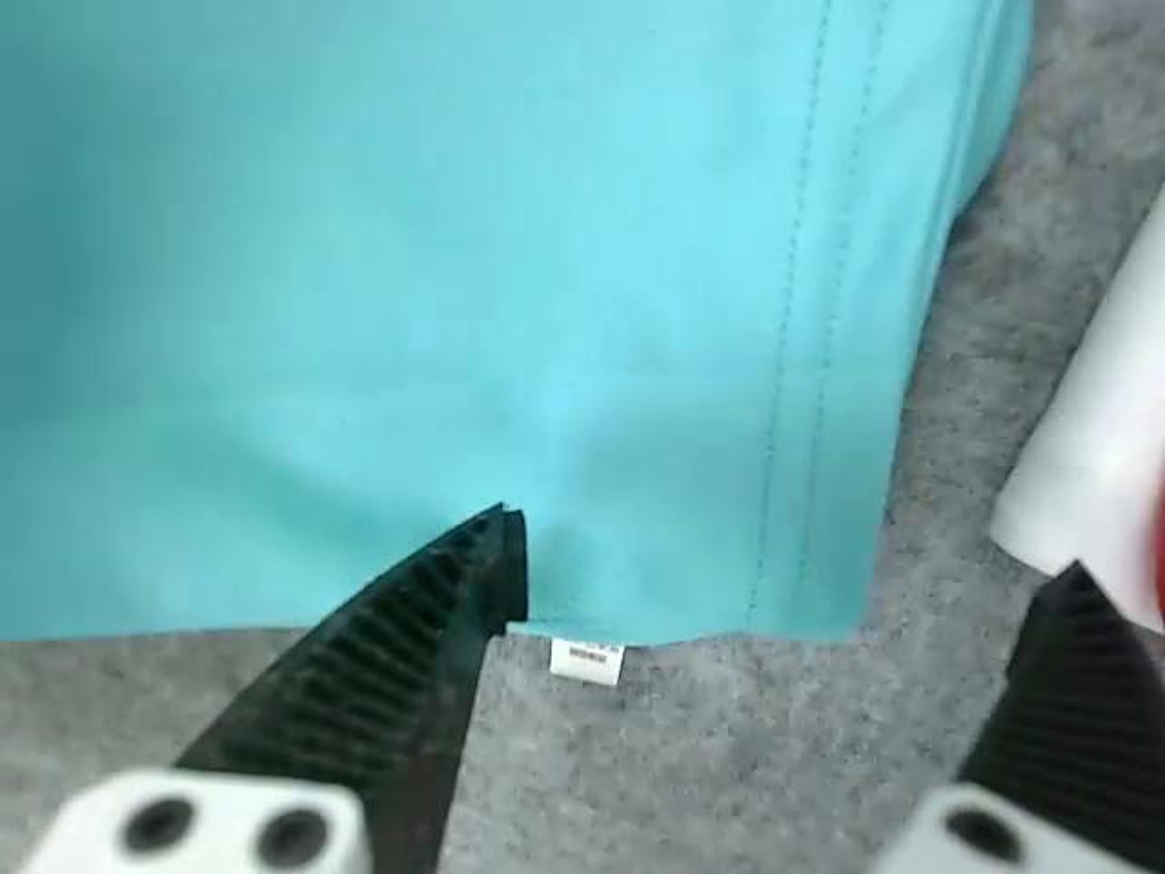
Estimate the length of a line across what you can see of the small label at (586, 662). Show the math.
Real size ~ 1.4 cm
Opposite edges: (550, 657), (620, 667)
Size in pixels = sqrt((620 - 550)**2 + (667 - 657)**2) = 71 px
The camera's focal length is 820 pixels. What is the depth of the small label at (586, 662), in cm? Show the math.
Depth = focal length * real size / size in pixels = 820 * 1.4 / 71 = 16.2 cm
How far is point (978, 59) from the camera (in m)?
0.128
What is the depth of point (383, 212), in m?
0.141
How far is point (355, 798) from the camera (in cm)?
7.9
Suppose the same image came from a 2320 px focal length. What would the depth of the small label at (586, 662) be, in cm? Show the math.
Depth = focal length * real size / size in pixels = 2320 * 1.4 / 71 = 45.7 cm
